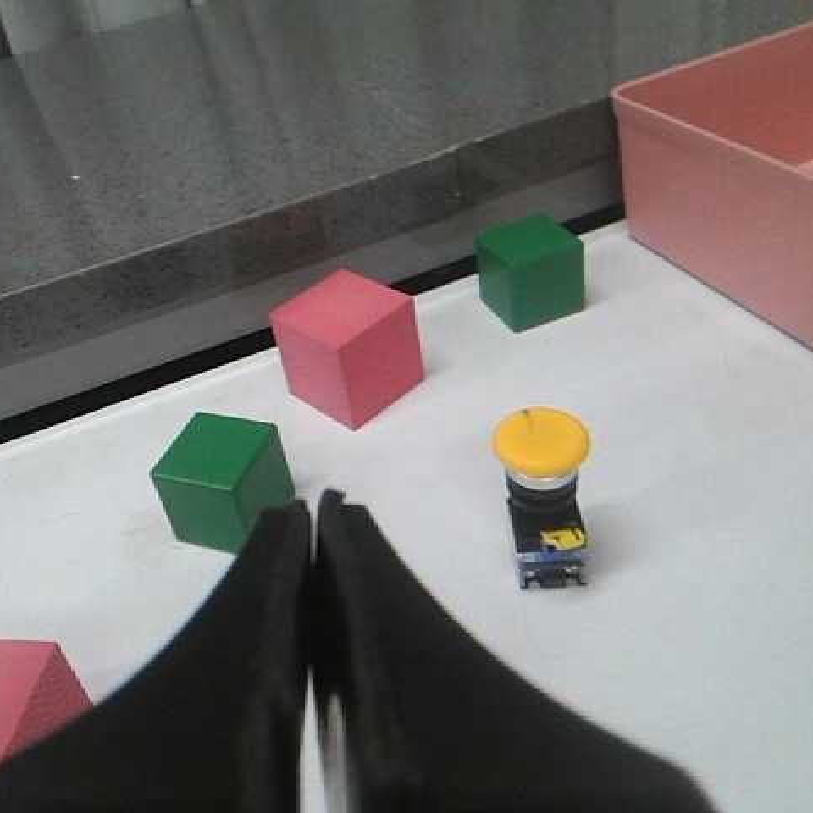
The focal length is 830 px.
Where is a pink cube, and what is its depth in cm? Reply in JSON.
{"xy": [346, 334], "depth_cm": 44.9}
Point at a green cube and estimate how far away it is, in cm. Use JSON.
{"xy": [221, 473], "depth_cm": 39.5}
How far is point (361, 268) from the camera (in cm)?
55.3
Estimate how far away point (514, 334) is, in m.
0.518
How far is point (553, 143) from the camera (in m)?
0.546
